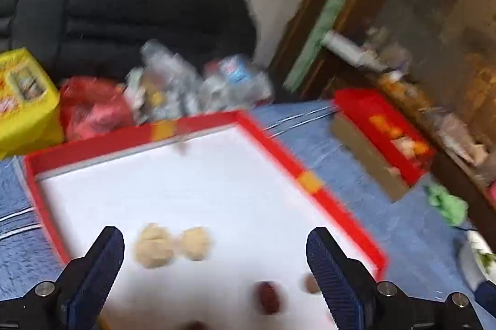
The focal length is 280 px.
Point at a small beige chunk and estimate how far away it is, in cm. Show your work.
Pixel: (194, 240)
Opposite edges: (181, 249), (210, 239)
Size in the image = √((210 − 181)² + (249 − 239)²) = 31 px
Physical size ≈ 2.2 cm
Distance from the camera = focal length × physical size / size in the image = 280 × 2.2 / 31 = 19.9 cm
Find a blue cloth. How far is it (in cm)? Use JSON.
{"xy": [419, 246], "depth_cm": 34.4}
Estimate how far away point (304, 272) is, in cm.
23.1
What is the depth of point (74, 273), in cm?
7.6
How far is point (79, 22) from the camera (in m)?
0.808
